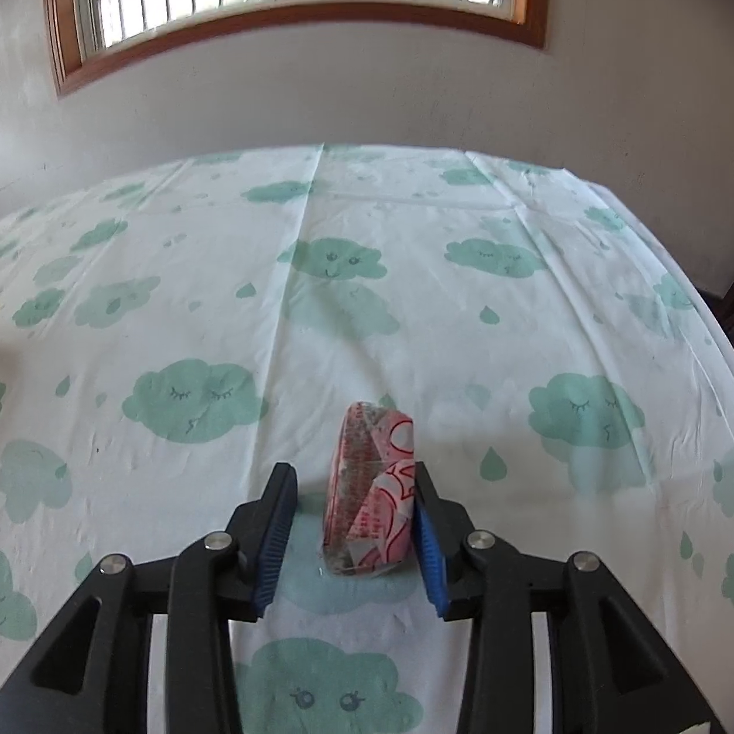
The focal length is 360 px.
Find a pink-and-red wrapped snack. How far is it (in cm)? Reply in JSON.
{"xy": [371, 499], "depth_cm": 9.4}
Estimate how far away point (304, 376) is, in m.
0.159
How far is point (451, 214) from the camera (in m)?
0.254
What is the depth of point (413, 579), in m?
0.107
